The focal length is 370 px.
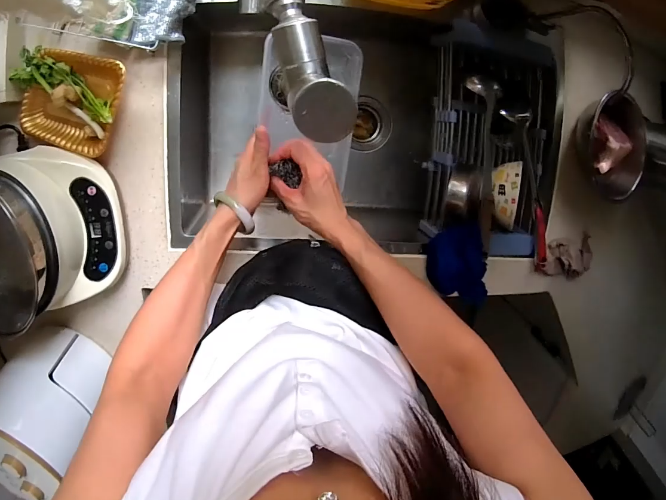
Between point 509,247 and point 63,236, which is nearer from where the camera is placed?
point 63,236

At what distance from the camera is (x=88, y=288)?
476 mm

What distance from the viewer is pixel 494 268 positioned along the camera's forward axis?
2.052ft

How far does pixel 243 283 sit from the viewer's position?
0.448 m

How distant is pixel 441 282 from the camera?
1.982 ft

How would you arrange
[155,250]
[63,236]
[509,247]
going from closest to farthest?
[63,236]
[155,250]
[509,247]

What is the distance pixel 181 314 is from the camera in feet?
1.227

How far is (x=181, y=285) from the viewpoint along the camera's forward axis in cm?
38.1

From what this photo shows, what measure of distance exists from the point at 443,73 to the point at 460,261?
0.320m

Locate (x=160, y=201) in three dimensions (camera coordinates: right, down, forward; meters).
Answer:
(-0.257, -0.073, 0.507)

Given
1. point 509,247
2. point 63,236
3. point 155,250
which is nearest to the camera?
point 63,236

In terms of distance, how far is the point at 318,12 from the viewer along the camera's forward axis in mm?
1061

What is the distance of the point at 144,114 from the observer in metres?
0.456

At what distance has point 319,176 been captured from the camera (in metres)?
0.439

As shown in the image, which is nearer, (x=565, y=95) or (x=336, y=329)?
(x=336, y=329)

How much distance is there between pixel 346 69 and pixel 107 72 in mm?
342

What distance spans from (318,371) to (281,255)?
17.6cm

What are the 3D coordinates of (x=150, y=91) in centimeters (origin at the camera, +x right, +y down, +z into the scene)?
(-25.8, -23.2, 44.9)

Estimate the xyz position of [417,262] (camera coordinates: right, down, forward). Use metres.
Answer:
(0.136, 0.020, 0.583)

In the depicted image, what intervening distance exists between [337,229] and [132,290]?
363 millimetres

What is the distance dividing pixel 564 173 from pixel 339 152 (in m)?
0.442

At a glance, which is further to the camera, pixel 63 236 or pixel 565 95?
pixel 565 95

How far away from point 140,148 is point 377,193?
47.6cm
